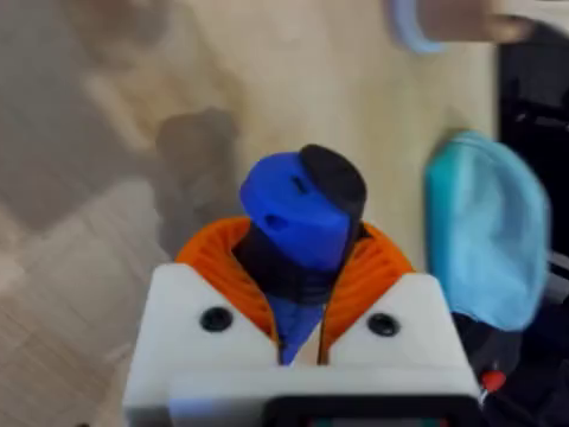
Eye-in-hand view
Tell me how far into the scene the spot at x=136, y=299 sits, measured from the camera. Report lengths in cm.

About 23.5 centimeters

How far away does the spot at x=106, y=240 sit from the point where this was shot? Report lengths in cm.

About 21.0 centimeters

Work out how far the spot at x=475, y=140 is from the camera's viewpoint. Report lengths in cm.

About 36.1 centimeters

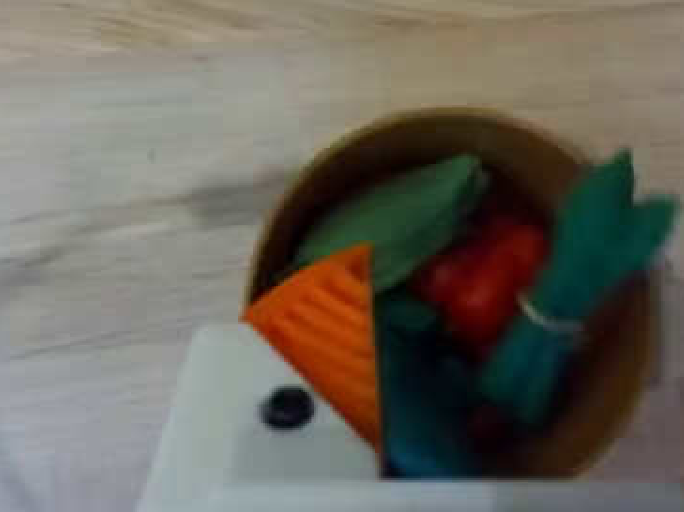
Tell me how far into the scene the spot at x=555, y=78 sits, measured from the camera. Report lengths in cm.

About 33.2 centimeters

How far away does the spot at x=326, y=195 sit from the point where this was shot? Report lengths in cm.

About 25.0 centimeters

Work out how far the spot at x=414, y=425 is from the camera's viewpoint. Report lengths in cm.

About 22.6 centimeters

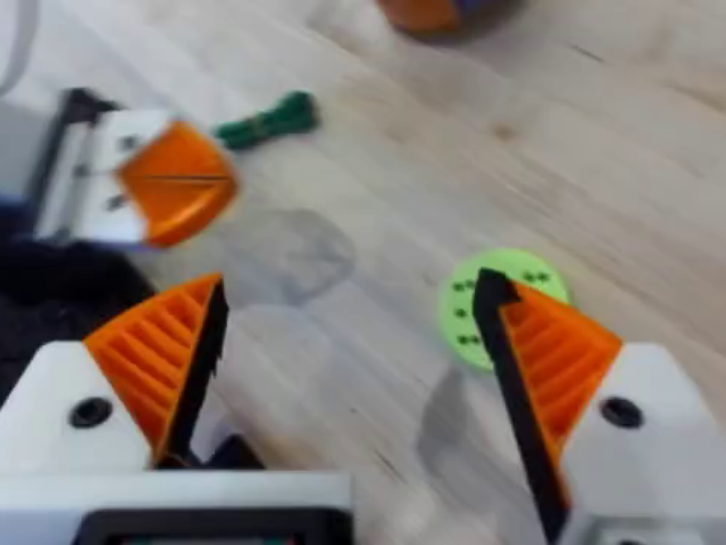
Tell me how far into the scene the spot at x=244, y=215 sits, measured from the camera. Report lengths in cm.

About 51.0 centimeters

How far away does the spot at x=363, y=103 sit from the point where this was shot? Report lengths in cm.

About 49.2 centimeters

Work out how far the spot at x=567, y=196 is from the camera's viewpoint. Report lengths in cm.

About 40.7 centimeters

